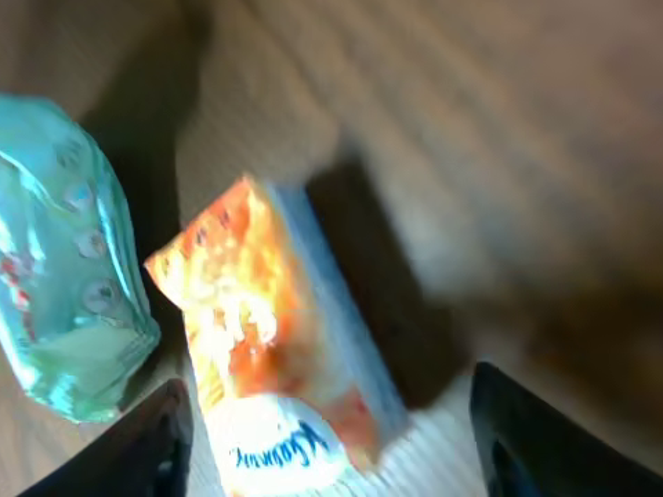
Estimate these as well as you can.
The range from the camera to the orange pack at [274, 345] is 101 millimeters.
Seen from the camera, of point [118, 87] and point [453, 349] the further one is point [118, 87].
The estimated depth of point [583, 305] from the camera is 99 millimeters.
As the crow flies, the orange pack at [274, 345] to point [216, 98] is 91 millimeters.
